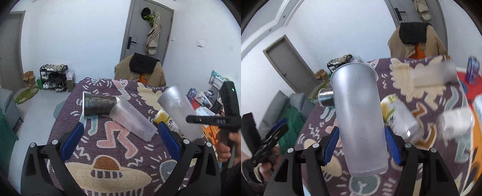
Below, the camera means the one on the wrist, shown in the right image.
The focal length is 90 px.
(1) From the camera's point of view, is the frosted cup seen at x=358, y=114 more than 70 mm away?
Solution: yes
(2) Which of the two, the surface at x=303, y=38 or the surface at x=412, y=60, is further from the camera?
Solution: the surface at x=303, y=38
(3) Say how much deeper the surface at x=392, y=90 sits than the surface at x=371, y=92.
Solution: about 208 mm
